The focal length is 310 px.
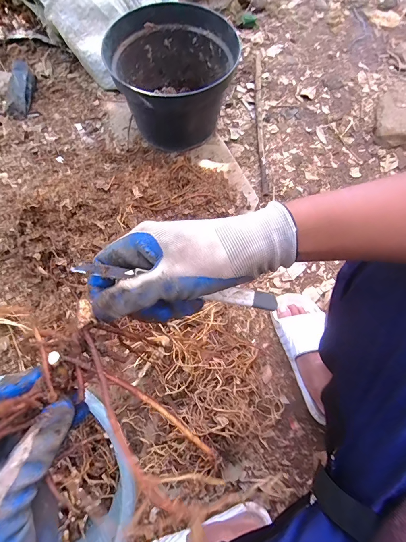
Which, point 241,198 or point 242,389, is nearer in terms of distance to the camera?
point 242,389

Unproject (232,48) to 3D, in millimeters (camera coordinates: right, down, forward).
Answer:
(72, -547, 754)

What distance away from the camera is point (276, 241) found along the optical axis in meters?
0.230

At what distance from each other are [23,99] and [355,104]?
99.3cm

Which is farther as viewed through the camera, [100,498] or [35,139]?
[35,139]

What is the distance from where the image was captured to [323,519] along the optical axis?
353 mm

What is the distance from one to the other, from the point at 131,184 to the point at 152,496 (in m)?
0.683

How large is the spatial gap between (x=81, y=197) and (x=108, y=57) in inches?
14.14

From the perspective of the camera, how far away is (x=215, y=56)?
32.39 inches

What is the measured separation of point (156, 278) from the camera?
215 millimetres

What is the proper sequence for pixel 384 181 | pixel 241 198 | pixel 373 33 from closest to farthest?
1. pixel 384 181
2. pixel 241 198
3. pixel 373 33

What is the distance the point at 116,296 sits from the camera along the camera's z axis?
219 millimetres

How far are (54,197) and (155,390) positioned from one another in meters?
0.474

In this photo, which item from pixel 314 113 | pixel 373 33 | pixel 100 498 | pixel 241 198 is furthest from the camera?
pixel 373 33

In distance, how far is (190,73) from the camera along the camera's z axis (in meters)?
0.915

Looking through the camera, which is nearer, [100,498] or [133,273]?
[133,273]

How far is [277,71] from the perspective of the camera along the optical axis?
0.963 metres

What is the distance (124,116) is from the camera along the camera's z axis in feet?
2.997

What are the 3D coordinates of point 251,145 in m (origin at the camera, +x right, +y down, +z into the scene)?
(0.137, -0.357, 0.875)

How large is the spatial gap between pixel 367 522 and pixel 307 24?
4.341ft

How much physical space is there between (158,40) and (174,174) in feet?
1.180

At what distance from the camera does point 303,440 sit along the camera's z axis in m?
0.656

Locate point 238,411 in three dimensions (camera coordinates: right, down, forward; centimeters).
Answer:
(7.0, 27.9, 61.0)
